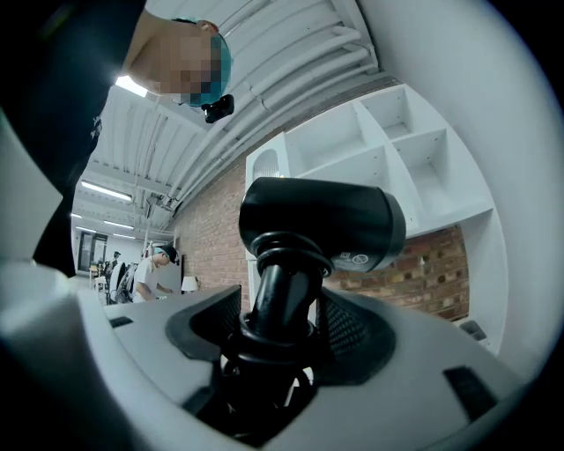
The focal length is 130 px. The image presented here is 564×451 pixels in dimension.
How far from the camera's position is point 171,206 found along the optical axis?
2467 millimetres

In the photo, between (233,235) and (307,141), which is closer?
(307,141)

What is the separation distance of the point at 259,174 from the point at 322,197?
0.70 metres

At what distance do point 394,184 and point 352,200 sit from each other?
548mm

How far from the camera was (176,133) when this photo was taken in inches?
54.17

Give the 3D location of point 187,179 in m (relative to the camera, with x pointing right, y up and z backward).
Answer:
(-1.535, 0.688, -1.863)

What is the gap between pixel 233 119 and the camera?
45.15 inches

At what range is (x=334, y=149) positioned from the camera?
738 millimetres

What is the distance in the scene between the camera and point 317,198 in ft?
0.26

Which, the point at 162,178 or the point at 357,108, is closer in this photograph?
the point at 357,108

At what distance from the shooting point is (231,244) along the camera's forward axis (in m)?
1.26

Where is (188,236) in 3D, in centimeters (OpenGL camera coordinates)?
(-165.5, -27.4, -208.2)

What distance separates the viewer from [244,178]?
4.480 feet

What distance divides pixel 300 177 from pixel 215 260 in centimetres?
133.2

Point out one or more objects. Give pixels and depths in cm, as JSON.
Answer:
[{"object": "hair dryer", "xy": [321, 224], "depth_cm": 7.9}]

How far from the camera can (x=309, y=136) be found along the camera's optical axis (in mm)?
676

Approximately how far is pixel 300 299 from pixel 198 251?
6.724 ft

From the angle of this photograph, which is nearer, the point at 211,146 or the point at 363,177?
the point at 363,177
